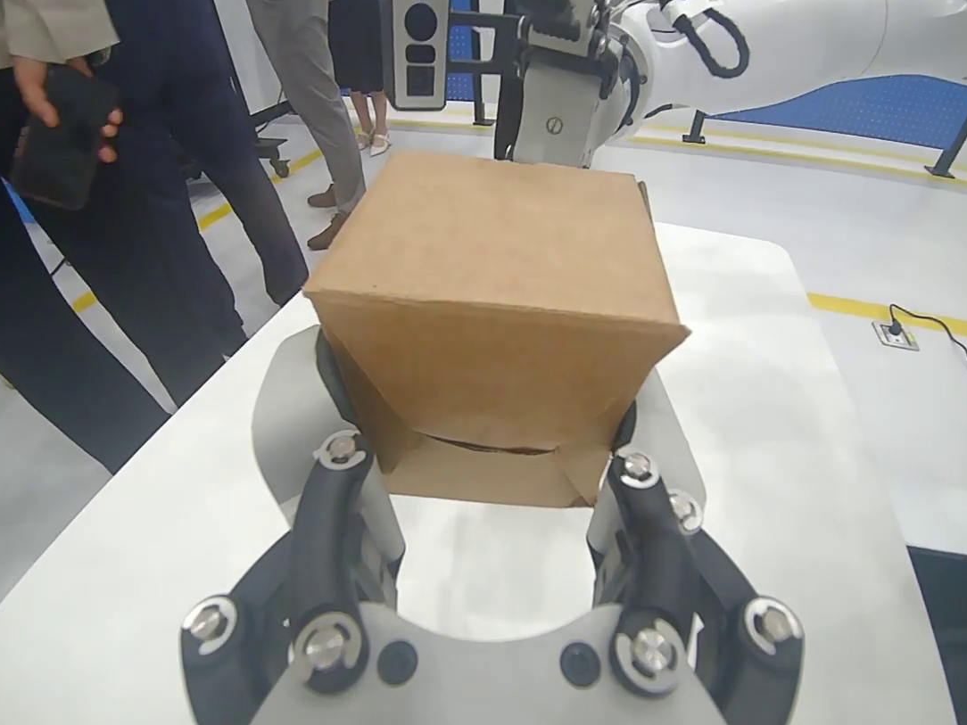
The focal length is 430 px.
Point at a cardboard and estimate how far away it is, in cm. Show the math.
Location: (497, 314)
Edges: (317, 312), (671, 349)
Apparent span = sqrt((671 - 317)**2 + (349 - 312)**2) = 356 px
Physical span ~ 7.5 cm
Depth = focal length * physical span / apparent span = 430 * 7.5 / 356 = 9.1 cm
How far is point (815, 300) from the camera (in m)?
1.527
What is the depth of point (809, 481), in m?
0.338
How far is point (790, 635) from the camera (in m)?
0.065
